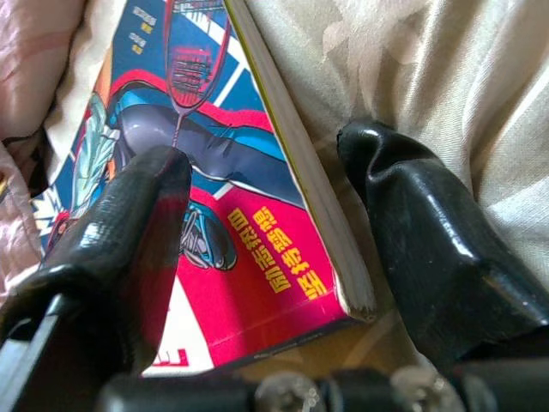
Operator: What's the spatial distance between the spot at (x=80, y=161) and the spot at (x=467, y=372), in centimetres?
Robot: 20.1 cm
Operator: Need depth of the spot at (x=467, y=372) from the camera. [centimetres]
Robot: 5.0 cm
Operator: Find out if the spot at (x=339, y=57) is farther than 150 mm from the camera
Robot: nope
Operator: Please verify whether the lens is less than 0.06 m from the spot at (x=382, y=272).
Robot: nope
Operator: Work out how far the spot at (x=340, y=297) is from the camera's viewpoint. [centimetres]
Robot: 8.1 cm
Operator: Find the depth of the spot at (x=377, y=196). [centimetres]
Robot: 8.1 cm
